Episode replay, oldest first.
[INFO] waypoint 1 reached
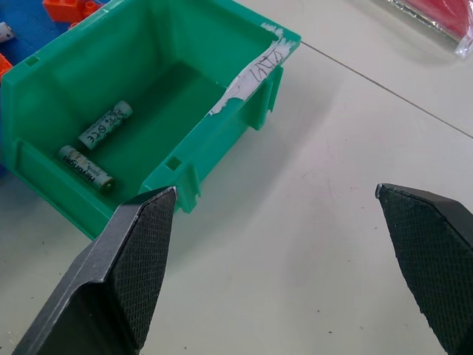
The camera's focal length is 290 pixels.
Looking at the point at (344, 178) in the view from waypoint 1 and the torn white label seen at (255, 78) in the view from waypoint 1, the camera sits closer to the torn white label seen at (255, 78) in the view from waypoint 1.
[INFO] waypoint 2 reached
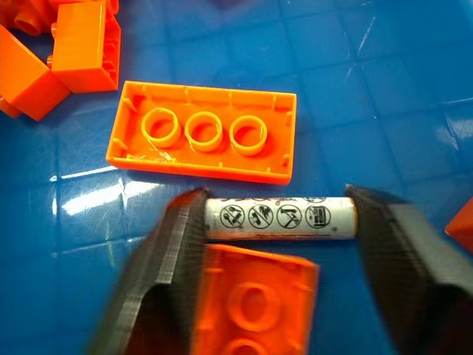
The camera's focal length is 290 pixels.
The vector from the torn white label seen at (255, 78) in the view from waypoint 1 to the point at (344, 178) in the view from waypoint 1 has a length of 4.5 in.
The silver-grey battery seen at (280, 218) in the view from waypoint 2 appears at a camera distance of 3.8 in.
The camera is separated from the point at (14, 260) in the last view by 4.2 in.
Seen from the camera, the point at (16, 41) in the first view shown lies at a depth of 10.4 in.
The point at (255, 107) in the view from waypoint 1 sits 9.4 in from the camera.
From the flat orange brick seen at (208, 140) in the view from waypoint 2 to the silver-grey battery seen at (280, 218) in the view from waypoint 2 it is 1.6 in.
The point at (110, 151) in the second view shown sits 4.2 in from the camera.
